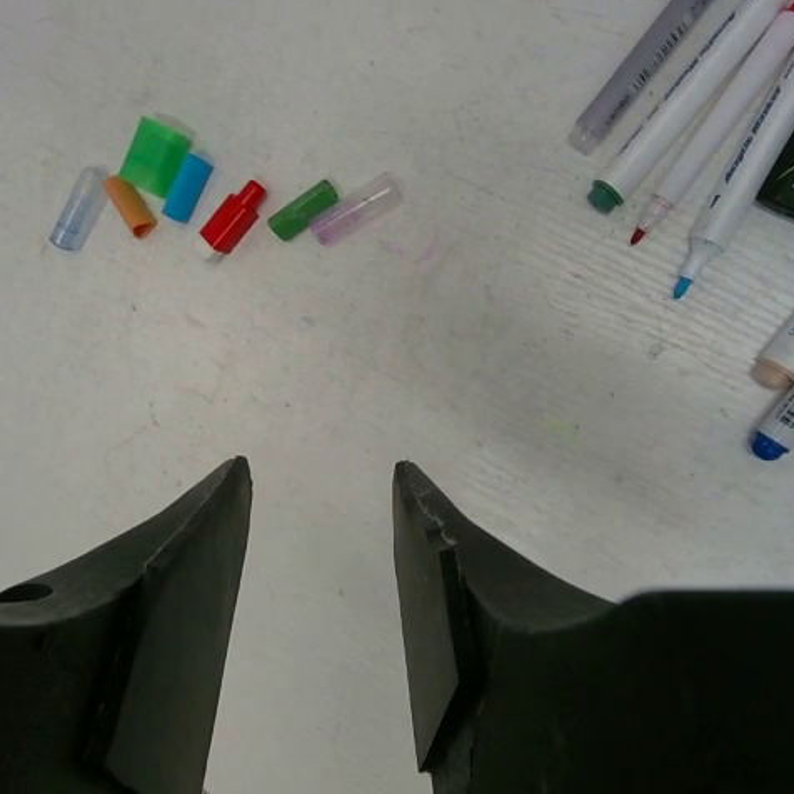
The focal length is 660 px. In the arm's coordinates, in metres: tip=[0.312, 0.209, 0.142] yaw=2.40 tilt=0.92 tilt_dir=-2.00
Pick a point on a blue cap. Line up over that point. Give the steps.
Blue cap: at (197, 169)
Where the gripper would land: (451, 436)
Offset right in the picture: about -0.115 m
Offset up in the picture: about 0.118 m
Picture right, in the arm's axes = (cos(yaw), sin(yaw)) = (cos(2.40), sin(2.40)) = (-0.737, 0.675)
Picture up, in the arm's axes = (-sin(yaw), cos(yaw)) = (-0.675, -0.737)
Move = offset right * picture right + offset up * picture up = -0.115 * (-0.737, 0.675) + 0.118 * (-0.675, -0.737) = (0.005, -0.165) m
Goal = tip + move = (0.312, 0.209) + (0.005, -0.165) = (0.317, 0.044) m
Distance to move = sqrt(0.005^2 + (-0.165)^2) = 0.165 m
Lined up before moving (within 0.02 m)? 0.165 >= 0.02, so no
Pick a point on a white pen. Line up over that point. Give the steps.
White pen: at (723, 214)
Where the gripper would land: (451, 436)
Offset right in the picture: about 0.095 m
Offset up in the picture: about 0.079 m
Picture right, in the arm's axes = (cos(yaw), sin(yaw)) = (cos(2.40), sin(2.40)) = (-0.737, 0.675)
Picture up, in the arm's axes = (-sin(yaw), cos(yaw)) = (-0.675, -0.737)
Move = offset right * picture right + offset up * picture up = 0.095 * (-0.737, 0.675) + 0.079 * (-0.675, -0.737) = (-0.123, 0.006) m
Goal = tip + move = (0.312, 0.209) + (-0.123, 0.006) = (0.189, 0.215) m
Distance to move = sqrt((-0.123)^2 + 0.006^2) = 0.123 m
Lined up before moving (within 0.02 m)? 0.123 >= 0.02, so no
